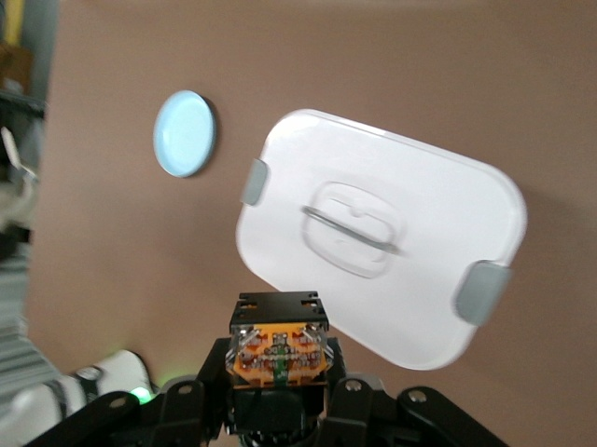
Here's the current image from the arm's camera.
Prompt: Next: point x=191, y=337 or point x=373, y=295, which is closer to the camera?
Response: Point x=373, y=295.

Prompt: How far into the scene is point x=276, y=49, counting from the camera, in centimeters?
Response: About 66.3 centimetres.

Prompt: Please verify whether the lens is less than 30 centimetres from point x=370, y=357. Yes or no?
Response: No.

Prompt: Distance from camera to point x=415, y=183: does it exceed 20 centimetres? Yes or no?
Response: Yes.

Prompt: point x=515, y=115 further from lens than point x=110, y=182
Yes or no?
Response: No.

Prompt: how far away is point x=515, y=115 from point x=370, y=357
[centimeters]
Response: About 41.0 centimetres.

